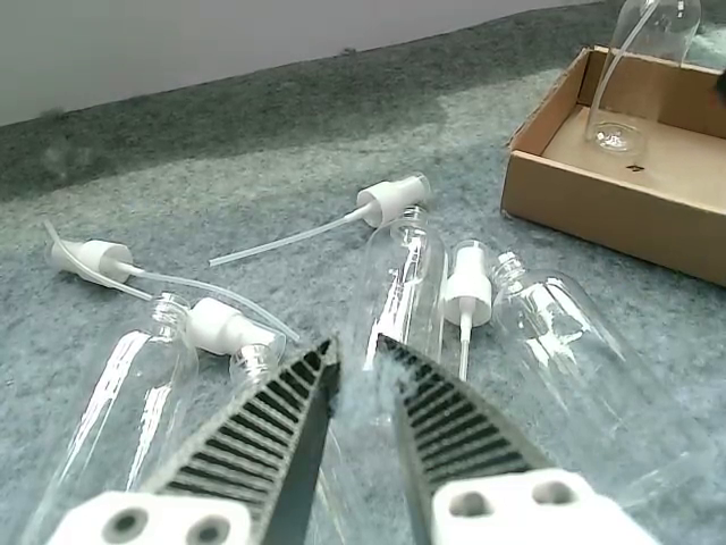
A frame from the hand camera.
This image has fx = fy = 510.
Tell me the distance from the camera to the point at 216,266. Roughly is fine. approximately 28 cm
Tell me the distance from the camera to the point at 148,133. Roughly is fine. approximately 37 cm
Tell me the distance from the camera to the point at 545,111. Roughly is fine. approximately 31 cm
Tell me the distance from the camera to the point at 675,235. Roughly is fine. approximately 25 cm
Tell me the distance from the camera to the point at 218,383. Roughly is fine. approximately 23 cm
